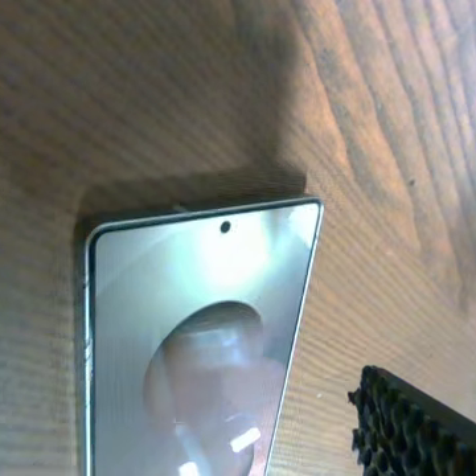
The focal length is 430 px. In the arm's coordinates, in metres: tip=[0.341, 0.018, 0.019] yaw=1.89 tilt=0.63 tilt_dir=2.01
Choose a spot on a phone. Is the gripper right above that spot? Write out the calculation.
Phone: pixel (196, 345)
Spot straight below the gripper: (126, 342)
Error right in the picture: about 0.023 m
Error up in the picture: about -0.011 m
Picture right, in the arm's axes = (cos(yaw), sin(yaw)) = (cos(1.89), sin(1.89)) = (-0.314, 0.949)
Picture up, in the arm's axes = (-sin(yaw), cos(yaw)) = (-0.949, -0.314)
Move = error right * picture right + error up * picture up = 0.023 * (-0.314, 0.949) + (-0.011) * (-0.949, -0.314) = (0.003, 0.025) m
Goal = tip + move = (0.341, 0.018) + (0.003, 0.025) = (0.344, 0.043) m
Length of the move = sqrt(0.003^2 + 0.025^2) = 0.025 m
Lined up (within 0.02 m)? 0.025 >= 0.02, so no
